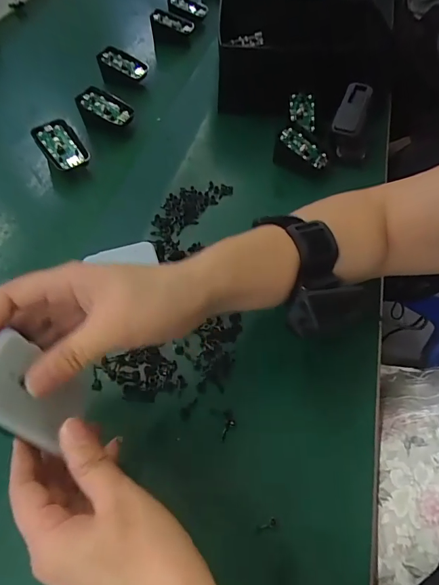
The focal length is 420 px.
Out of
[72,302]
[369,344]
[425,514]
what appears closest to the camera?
[72,302]

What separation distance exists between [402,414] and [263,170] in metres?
0.32

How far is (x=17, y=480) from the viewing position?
0.712 ft

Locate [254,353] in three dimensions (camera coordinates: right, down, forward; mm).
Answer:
(30, 53, 358)

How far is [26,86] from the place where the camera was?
0.87 meters

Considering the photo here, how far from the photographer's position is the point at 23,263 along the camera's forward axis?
414 millimetres

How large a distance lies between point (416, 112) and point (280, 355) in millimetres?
543

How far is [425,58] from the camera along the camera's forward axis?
0.66 meters

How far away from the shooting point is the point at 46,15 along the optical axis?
0.83 metres

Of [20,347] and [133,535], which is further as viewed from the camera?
[20,347]

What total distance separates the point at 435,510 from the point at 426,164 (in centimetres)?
60.9

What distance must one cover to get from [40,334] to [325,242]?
0.21 metres

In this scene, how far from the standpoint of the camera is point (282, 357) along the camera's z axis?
1.173 feet

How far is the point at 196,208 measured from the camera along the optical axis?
457mm

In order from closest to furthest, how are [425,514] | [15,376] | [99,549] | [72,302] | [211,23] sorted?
[99,549] < [15,376] < [72,302] < [425,514] < [211,23]

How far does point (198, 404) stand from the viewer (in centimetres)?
33.1

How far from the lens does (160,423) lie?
1.046ft

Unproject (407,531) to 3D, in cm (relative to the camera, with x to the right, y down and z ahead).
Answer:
(12.9, 16.4, 28.5)

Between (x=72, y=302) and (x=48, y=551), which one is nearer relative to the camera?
(x=48, y=551)

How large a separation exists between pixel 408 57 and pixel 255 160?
1.187 feet

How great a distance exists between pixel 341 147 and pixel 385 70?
0.824 feet

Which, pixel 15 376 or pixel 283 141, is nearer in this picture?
pixel 15 376

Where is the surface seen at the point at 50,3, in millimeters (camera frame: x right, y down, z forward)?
(-344, -588, 845)
